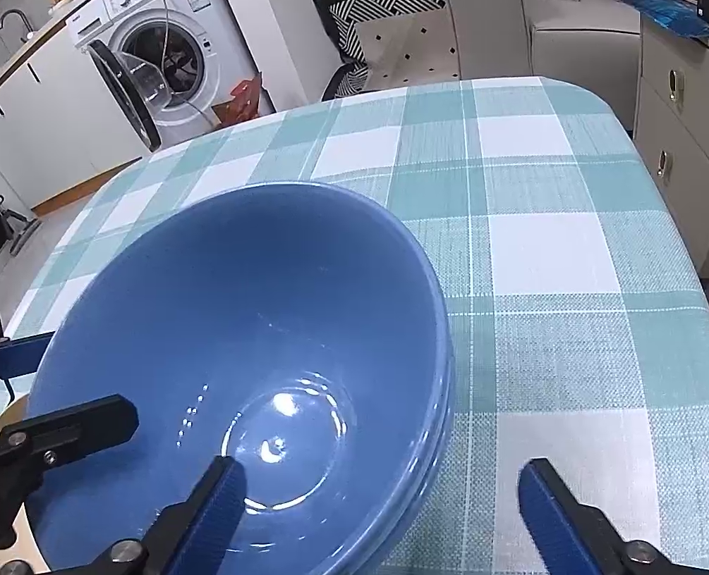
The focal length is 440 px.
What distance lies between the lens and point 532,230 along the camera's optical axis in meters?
0.265

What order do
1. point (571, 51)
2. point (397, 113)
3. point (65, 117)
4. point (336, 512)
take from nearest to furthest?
point (336, 512)
point (397, 113)
point (571, 51)
point (65, 117)

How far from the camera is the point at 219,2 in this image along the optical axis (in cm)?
111.6

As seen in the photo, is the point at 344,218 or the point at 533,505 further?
the point at 344,218

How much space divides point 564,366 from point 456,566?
0.111 meters

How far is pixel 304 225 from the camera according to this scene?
0.176 meters

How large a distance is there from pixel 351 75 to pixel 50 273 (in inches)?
61.47

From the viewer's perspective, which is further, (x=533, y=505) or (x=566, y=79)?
(x=566, y=79)

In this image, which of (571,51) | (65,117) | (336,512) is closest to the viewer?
(336,512)

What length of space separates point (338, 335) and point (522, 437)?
3.81 inches

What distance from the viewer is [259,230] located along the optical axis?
18.5cm

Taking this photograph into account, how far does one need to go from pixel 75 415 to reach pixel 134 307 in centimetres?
6.8

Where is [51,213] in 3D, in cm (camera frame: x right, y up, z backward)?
(-181.0, 51.5, -210.7)

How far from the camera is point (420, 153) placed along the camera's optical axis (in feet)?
1.187

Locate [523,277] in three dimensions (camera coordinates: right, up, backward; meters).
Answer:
(0.099, 0.008, -0.242)

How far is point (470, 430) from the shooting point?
191 millimetres

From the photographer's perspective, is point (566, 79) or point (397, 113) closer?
point (397, 113)

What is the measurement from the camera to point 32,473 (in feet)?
0.348

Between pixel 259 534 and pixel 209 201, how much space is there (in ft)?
0.476

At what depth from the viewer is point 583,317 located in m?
0.212

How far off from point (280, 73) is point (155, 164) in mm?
942

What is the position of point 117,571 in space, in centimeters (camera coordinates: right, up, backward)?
(-4.6, -5.0, -5.8)

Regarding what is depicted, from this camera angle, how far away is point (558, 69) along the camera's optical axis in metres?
0.895
